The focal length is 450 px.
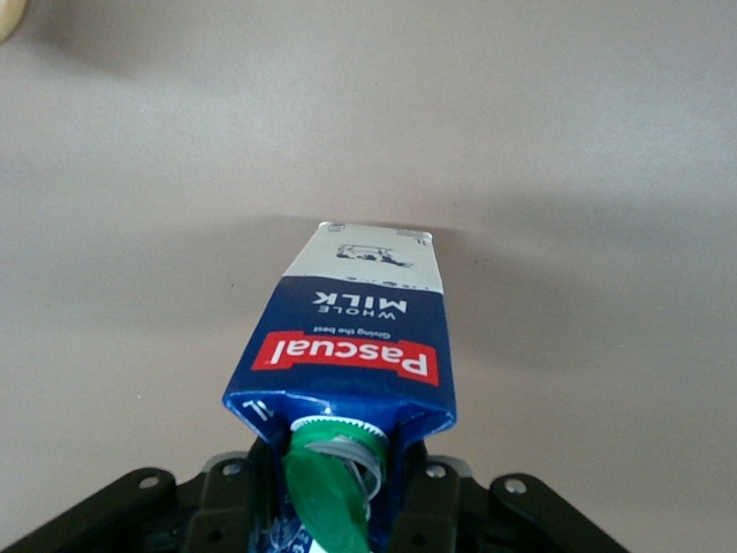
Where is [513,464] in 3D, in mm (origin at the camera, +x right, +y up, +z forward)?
(140, -183, 442)

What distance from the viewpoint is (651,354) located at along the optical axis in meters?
0.403

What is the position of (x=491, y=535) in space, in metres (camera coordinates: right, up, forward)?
(0.028, -0.060, 0.105)

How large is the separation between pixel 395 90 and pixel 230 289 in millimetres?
222

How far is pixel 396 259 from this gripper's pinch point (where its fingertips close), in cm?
9.0

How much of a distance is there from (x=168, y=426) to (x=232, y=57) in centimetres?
35.2

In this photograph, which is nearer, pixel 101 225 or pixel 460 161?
pixel 460 161

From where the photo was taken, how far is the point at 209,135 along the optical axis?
36.8 cm

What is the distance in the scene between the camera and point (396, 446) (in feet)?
0.414

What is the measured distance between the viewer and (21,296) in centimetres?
41.6

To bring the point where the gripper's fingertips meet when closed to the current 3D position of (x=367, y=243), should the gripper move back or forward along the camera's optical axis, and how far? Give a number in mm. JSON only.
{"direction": "forward", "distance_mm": 70}

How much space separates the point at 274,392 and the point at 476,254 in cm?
29.7

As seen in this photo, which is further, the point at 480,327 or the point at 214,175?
the point at 480,327

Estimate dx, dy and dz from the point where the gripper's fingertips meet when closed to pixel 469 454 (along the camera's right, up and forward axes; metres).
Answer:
(0.107, -0.109, 0.277)

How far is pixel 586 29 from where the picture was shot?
0.335 meters

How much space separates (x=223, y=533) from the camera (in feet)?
0.280

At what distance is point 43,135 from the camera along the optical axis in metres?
0.374

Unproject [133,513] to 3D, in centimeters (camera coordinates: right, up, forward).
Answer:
(-5.3, -5.2, 9.8)

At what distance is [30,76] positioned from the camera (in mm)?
362

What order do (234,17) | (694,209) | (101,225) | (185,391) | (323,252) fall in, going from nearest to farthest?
(323,252) → (234,17) → (694,209) → (101,225) → (185,391)

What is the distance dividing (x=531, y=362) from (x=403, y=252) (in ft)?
0.805

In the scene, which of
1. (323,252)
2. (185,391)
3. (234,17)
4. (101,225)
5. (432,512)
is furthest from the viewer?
(185,391)

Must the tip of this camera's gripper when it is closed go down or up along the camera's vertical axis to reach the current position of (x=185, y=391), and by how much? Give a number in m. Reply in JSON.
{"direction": "down", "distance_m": 0.045}

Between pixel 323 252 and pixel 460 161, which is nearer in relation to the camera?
pixel 323 252

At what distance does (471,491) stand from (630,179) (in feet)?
1.112

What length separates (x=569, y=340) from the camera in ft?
1.324

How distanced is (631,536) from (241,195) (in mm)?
516
